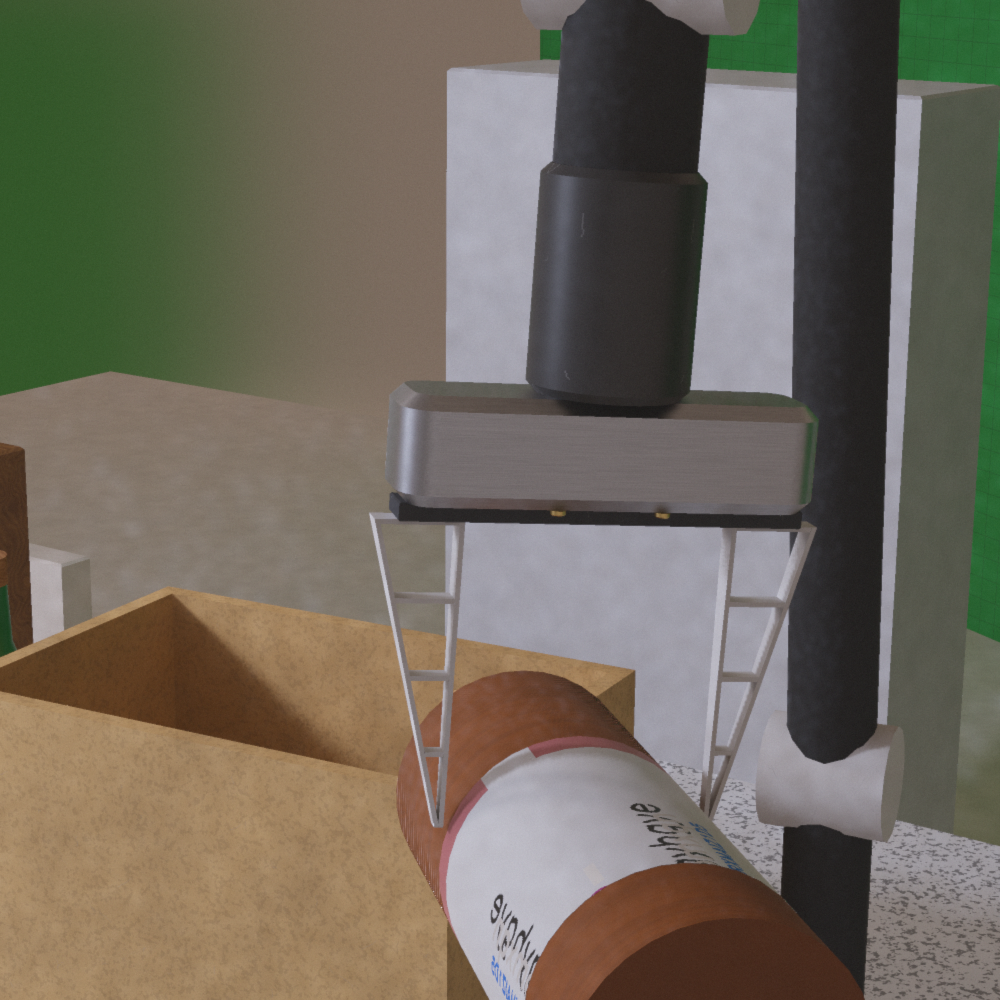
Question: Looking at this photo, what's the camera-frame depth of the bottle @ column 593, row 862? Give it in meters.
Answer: Approximately 0.64 m

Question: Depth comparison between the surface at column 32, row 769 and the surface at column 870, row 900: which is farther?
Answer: The surface at column 870, row 900

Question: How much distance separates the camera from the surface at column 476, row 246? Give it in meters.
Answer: Approximately 2.91 m

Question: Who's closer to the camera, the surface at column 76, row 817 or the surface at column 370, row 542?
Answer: The surface at column 76, row 817

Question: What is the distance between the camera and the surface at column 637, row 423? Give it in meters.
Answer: Approximately 0.70 m

